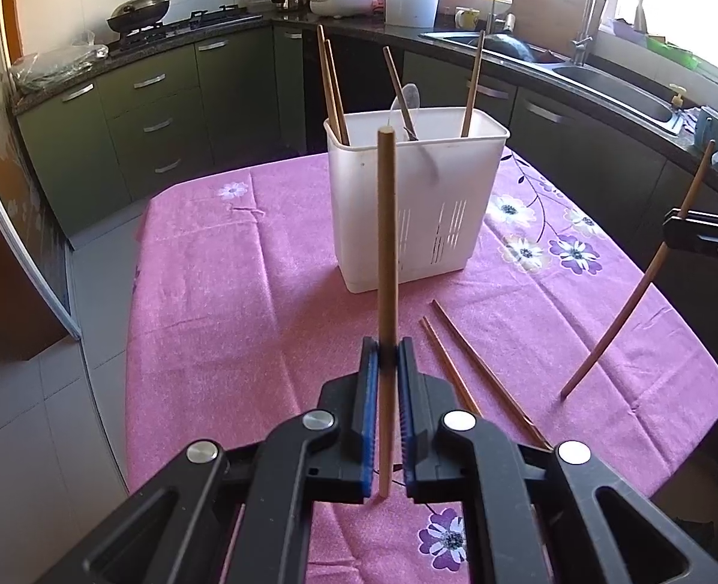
1. Depth reading at the white holder? Tell me briefly.
29.0cm, roughly.
2. At which pixel can you see the table, and how far away, in centimeters?
[245, 285], 36.7cm
3. i need the depth for the point at [644, 109]
Answer in a sentence.
I'd say 76.5cm.
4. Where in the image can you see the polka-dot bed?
I can't tell, because I don't see any polka-dot bed.
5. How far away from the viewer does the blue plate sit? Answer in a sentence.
This image doesn't seem to have a blue plate in it.
6. Compute the norm of the vector from the point at [427, 426] to the point at [225, 186]. Tell me briefly.
About 49.0cm.
